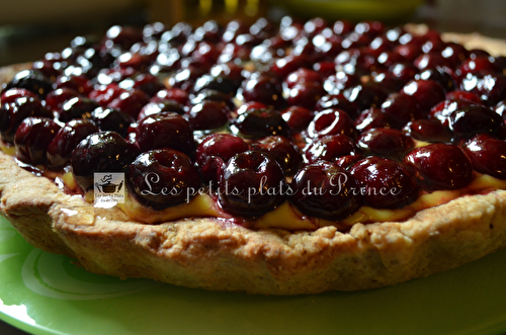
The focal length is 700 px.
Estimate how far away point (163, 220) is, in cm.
20.5
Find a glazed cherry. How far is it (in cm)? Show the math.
Position in the image: (163, 178)
Opposite edges: (128, 178), (199, 179)
Size in the image = √((199 - 128)² + (179 - 178)²) = 71 px
True size ≈ 2.1 cm
Distance from the camera = focal length × true size / size in the image = 700 × 2.1 / 71 = 20.7 cm
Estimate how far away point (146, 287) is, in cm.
20.5
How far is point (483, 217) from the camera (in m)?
0.199
